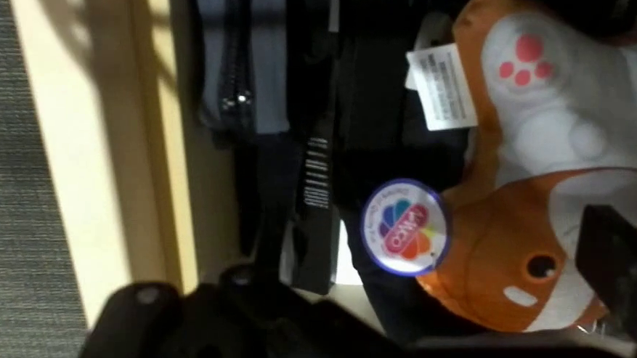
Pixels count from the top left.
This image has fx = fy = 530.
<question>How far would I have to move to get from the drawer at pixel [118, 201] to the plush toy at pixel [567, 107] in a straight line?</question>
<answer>14.7 cm</answer>
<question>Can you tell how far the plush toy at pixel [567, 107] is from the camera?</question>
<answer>17.3 cm</answer>
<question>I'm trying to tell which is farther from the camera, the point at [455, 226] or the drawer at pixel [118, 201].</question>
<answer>the point at [455, 226]</answer>
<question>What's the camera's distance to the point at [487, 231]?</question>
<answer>18.7 cm</answer>
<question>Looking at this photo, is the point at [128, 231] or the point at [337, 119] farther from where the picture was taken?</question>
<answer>the point at [337, 119]</answer>
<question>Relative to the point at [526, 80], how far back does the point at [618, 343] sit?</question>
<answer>9.0 cm</answer>
